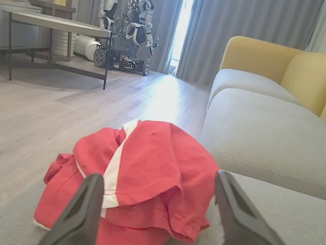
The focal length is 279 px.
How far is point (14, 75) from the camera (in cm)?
214.3
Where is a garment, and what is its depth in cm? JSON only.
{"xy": [134, 190], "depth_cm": 26.7}
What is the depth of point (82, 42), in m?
3.430
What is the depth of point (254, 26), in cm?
342.8
